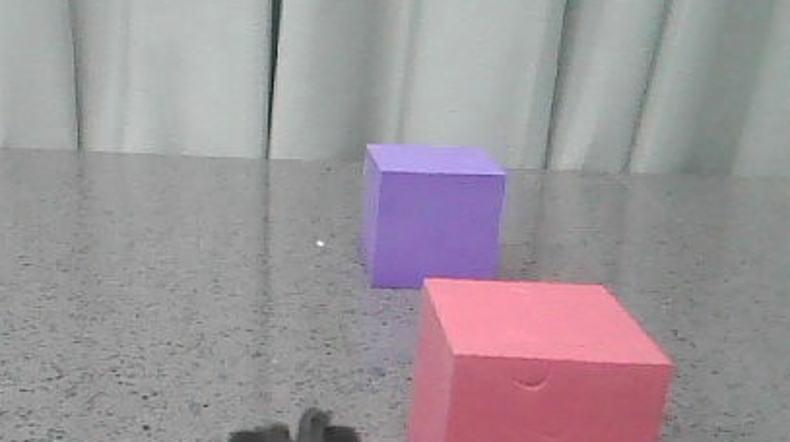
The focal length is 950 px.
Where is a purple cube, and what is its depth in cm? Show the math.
Position in the image: (433, 196)
Endpoints: (366, 214), (498, 218)
Size in pixels = √((498 − 366)² + (218 − 214)²) = 132 px
Real size ≈ 6.4 cm
Distance = focal length × real size ÷ size in pixels = 950 × 6.4 ÷ 132 = 46.1 cm
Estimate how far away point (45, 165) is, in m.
0.674
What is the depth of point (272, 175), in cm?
68.0
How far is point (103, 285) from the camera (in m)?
0.460
